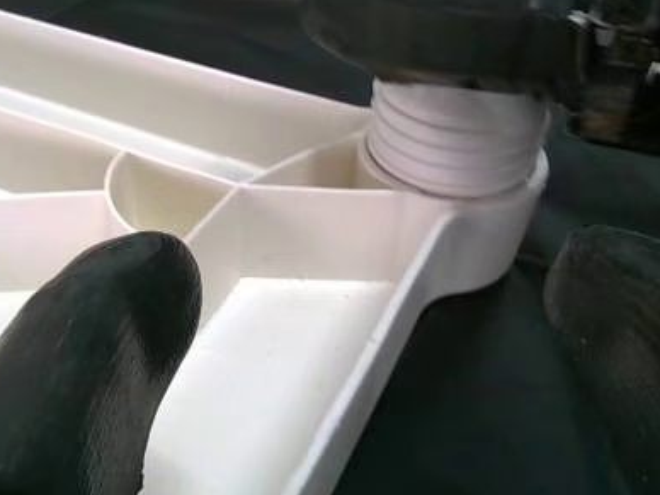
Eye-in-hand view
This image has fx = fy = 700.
Prompt: please estimate depth for the point at <482, 329>
Measure in cm. Return JSON.
Response: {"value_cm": 19.8}

Prompt: please estimate depth for the point at <647, 0>
Measure in cm. Return JSON.
Response: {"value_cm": 12.6}

Prompt: please estimate depth for the point at <409, 242>
Measure in cm. Return JSON.
Response: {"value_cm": 18.1}

Prompt: please estimate depth for the point at <189, 92>
Measure in cm. Return JSON.
Response: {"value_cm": 20.2}

Prompt: please estimate depth for the point at <28, 198>
Measure in cm. Return JSON.
Response: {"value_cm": 16.6}

Prompt: please estimate depth for the point at <485, 14>
Measure in cm. Return JSON.
Response: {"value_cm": 13.0}

